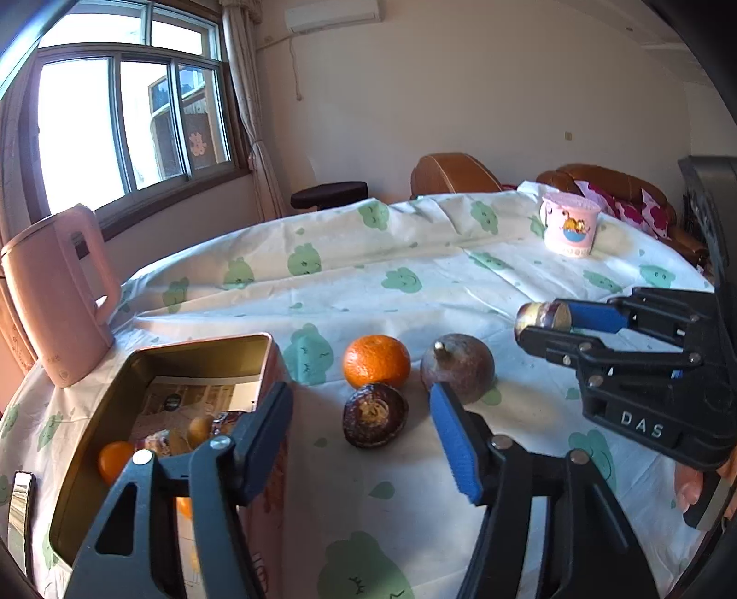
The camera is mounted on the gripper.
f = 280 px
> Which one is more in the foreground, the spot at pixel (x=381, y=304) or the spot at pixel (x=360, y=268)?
the spot at pixel (x=381, y=304)
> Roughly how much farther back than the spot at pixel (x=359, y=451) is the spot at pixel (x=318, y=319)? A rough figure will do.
roughly 0.11 m
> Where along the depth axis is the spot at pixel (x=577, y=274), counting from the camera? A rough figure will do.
roughly 0.30 m
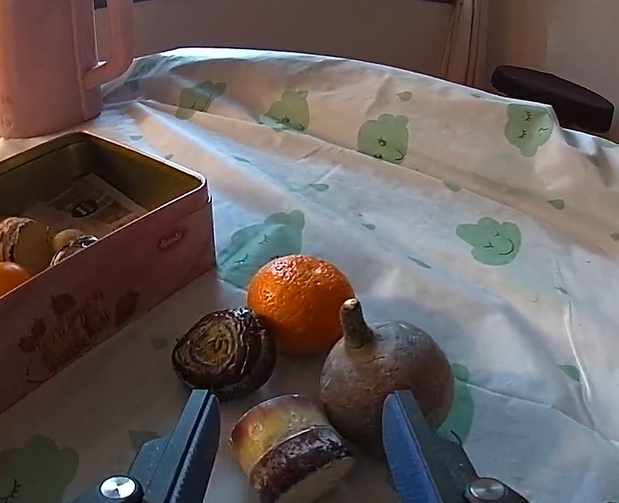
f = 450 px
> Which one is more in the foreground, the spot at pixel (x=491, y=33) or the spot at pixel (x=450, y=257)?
the spot at pixel (x=450, y=257)
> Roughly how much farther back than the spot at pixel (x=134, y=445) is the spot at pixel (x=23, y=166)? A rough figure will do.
roughly 0.11 m
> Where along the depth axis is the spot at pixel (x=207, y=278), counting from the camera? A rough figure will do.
roughly 0.23 m
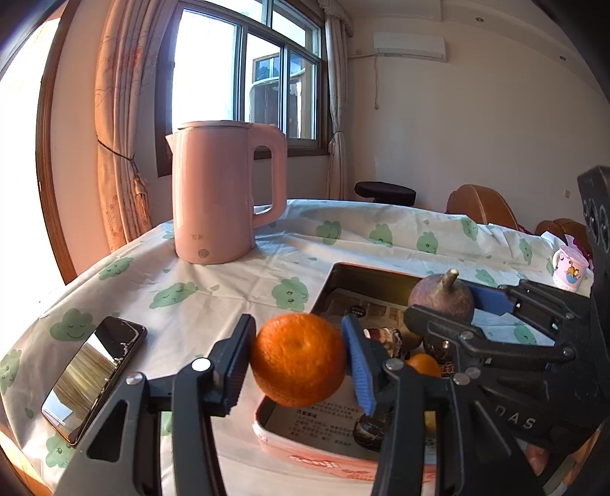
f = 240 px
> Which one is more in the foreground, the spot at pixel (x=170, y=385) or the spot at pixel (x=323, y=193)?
the spot at pixel (x=170, y=385)
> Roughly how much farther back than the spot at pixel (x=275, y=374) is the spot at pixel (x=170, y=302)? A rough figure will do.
roughly 0.17 m
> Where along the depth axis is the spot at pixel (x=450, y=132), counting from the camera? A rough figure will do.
roughly 1.76 m
